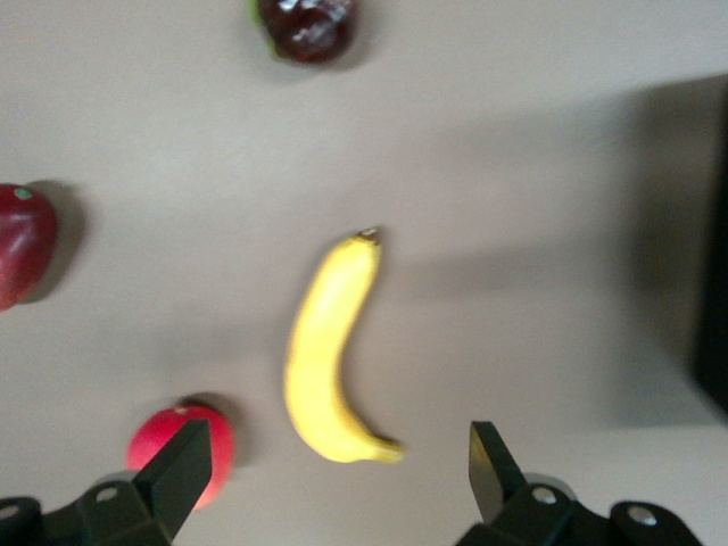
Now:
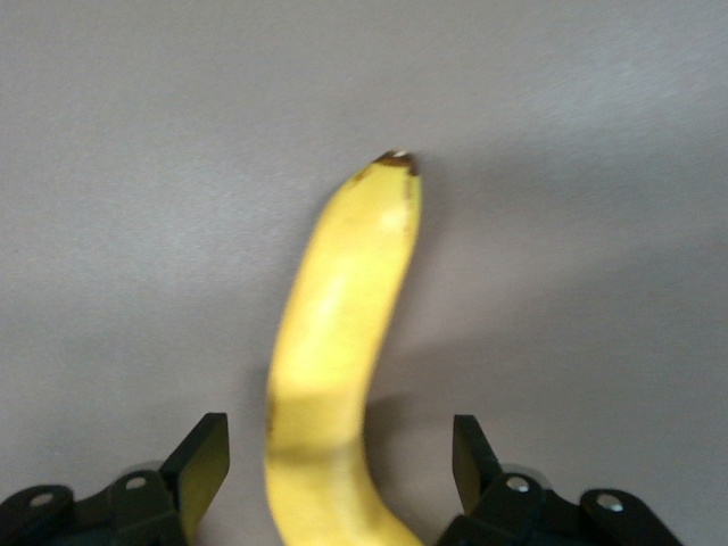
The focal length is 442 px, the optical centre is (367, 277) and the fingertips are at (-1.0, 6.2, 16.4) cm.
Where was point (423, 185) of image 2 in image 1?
[382, 249]
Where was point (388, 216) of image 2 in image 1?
[359, 266]
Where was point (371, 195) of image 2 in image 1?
[350, 255]
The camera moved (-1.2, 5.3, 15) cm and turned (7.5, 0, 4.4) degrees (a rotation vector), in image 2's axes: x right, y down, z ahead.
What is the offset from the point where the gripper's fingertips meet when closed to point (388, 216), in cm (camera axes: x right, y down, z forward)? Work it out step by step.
Same point in image 1: (359, 266)
Lens distortion: small
Corrected for the turn = (359, 266) rotated by (-7.5, 0, -4.4) degrees = (360, 325)
Disparity in y = 325 - 216 = 109 px
Pixels from centre = 325 - 277 = 48 px
Depth = (focal length * move down - pixels from centre * move ahead) / disparity = (442 * 5.3 - 48 * 15) / 109 = (2342.6 - 720) / 109 = 1622.6 / 109 = 14.9 cm
Right of the camera = (x - centre x) * depth / focal length = (388 - 367) * 14.9 / 442 = 0.7 cm
Down from the camera = (y - centre y) * depth / focal length = (216 - 277) * 14.9 / 442 = -2.1 cm
From the fingertips = (right, down, depth) - fingertips = (0.7, -2.1, 14.9) - (-1.0, 6.2, 16.4) = (1.7, -8.3, -1.5) cm
If I closed now, would that point be between the fingertips? no
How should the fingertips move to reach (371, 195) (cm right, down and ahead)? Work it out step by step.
Same point in image 1: (350, 255)
Lens distortion: small
Corrected for the turn = (350, 255) rotated by (-7.5, 0, -4.4) degrees = (351, 314)
Disparity in y = 314 - 195 = 119 px
Pixels from centre = 314 - 277 = 37 px
Depth = (focal length * move down - pixels from centre * move ahead) / disparity = (442 * 5.3 - 37 * 15) / 119 = (2342.6 - 555) / 119 = 1787.6 / 119 = 15.0 cm
Right of the camera = (x - centre x) * depth / focal length = (371 - 367) * 15.0 / 442 = 0.1 cm
Down from the camera = (y - centre y) * depth / focal length = (195 - 277) * 15.0 / 442 = -2.8 cm
From the fingertips = (right, down, depth) - fingertips = (0.1, -2.8, 15.0) - (-1.0, 6.2, 16.4) = (1.1, -9.0, -1.4) cm
If I closed now, would that point be between the fingertips? no
